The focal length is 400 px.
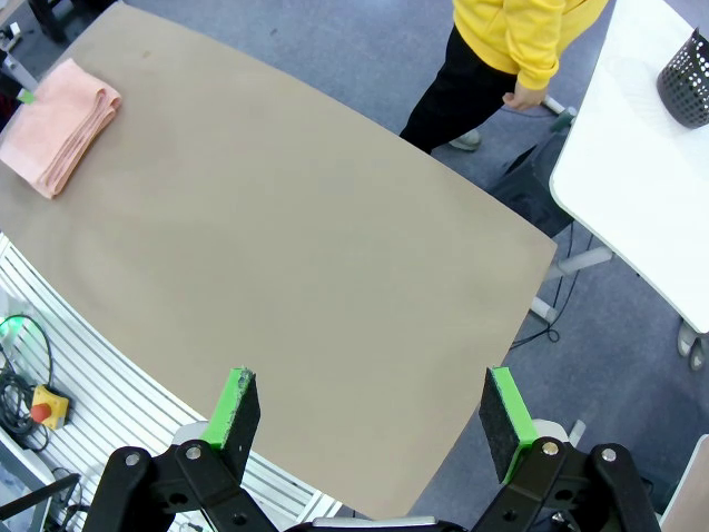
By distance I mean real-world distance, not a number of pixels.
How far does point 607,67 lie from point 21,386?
65.26 inches

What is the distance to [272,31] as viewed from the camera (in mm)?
1753

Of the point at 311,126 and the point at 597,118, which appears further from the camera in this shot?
the point at 597,118

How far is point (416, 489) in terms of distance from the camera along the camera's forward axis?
60.8 cm

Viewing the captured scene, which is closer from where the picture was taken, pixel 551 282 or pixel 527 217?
pixel 527 217

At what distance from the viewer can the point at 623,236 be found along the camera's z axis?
733 millimetres

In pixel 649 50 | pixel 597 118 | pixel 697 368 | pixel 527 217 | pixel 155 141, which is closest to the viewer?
pixel 155 141

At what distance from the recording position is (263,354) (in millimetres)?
630

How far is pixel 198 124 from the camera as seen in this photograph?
2.280 feet

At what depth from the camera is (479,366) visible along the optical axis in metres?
0.653

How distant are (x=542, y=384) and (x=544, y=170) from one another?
899mm

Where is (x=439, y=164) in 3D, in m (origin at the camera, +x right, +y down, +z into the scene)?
(0.155, -0.187, 0.714)

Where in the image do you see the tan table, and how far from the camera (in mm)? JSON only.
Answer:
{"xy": [288, 245], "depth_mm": 666}

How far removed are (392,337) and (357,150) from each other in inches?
13.17

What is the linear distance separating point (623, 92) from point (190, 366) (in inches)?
45.77

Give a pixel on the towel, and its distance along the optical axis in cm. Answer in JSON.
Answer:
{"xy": [59, 124], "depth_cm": 62.2}

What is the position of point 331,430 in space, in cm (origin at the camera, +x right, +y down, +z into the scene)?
(-3.8, 26.6, 61.6)

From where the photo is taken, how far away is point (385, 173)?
2.310 feet

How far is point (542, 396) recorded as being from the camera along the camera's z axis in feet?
5.052
